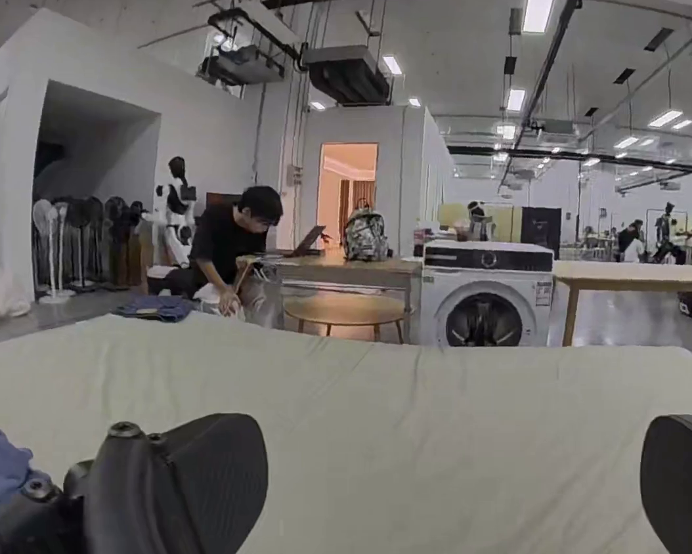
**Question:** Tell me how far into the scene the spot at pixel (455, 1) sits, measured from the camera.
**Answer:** 5.55m

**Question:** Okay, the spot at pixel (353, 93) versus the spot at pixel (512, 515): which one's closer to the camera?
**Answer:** the spot at pixel (512, 515)

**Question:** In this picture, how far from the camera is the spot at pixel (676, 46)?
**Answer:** 4.50m

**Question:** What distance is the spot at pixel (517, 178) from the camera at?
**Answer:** 7.41m

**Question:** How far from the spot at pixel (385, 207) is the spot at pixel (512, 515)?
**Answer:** 6.49m

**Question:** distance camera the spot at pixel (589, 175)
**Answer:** 6.57m

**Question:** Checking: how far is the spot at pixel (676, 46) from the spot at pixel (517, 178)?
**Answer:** 4.86m

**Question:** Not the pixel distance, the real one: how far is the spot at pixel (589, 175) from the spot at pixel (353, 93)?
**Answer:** 5.27m

